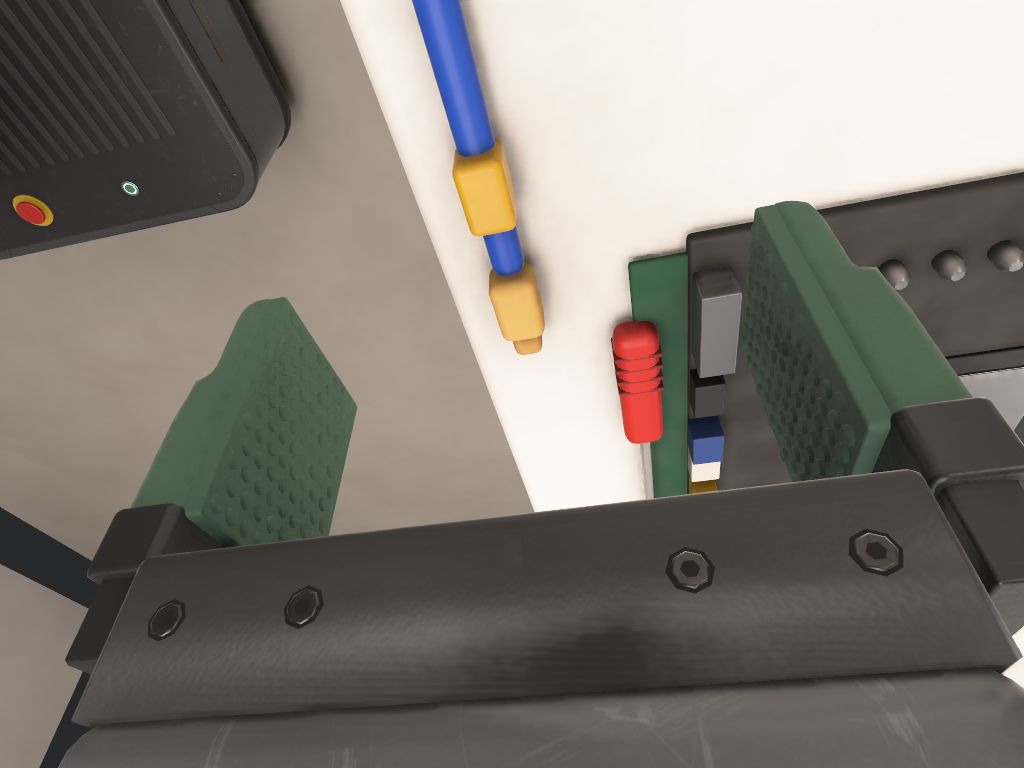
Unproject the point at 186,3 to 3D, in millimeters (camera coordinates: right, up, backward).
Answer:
(-376, 440, -678)

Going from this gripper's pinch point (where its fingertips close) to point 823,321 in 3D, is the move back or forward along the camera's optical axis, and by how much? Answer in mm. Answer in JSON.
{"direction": "back", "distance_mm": 43}

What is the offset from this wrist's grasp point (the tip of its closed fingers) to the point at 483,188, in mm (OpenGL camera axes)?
(-15, 70, -119)

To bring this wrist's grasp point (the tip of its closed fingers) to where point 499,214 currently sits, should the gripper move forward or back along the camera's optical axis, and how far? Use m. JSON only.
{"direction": "forward", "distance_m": 0.129}

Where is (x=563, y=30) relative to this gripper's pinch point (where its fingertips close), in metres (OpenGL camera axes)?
(0.017, 0.124, -0.098)

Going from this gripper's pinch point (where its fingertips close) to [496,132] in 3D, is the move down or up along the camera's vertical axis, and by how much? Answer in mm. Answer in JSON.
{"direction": "up", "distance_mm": 97}

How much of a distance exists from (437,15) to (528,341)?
0.529ft

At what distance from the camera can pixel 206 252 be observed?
3.817 ft

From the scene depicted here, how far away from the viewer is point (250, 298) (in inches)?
49.26

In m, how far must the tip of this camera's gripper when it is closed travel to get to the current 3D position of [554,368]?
0.241

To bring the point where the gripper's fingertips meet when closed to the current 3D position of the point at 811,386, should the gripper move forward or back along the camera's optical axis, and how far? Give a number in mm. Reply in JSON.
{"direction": "back", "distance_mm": 38}

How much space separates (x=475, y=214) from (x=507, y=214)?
0.046ft

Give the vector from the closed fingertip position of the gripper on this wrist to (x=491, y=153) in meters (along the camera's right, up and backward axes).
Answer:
(-0.011, 0.083, -0.116)

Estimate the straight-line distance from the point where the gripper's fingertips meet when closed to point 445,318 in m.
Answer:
1.183

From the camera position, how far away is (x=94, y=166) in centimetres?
76.3

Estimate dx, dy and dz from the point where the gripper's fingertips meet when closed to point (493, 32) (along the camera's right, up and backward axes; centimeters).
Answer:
(-1.0, 12.3, -9.8)

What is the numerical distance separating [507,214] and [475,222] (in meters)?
0.015

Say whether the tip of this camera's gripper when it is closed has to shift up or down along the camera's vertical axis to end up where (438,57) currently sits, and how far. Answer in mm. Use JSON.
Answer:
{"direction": "up", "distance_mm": 109}

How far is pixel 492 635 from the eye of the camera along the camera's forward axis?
60 millimetres

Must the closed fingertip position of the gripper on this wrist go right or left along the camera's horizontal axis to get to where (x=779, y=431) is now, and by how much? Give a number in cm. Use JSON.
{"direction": "right", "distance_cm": 4.9}
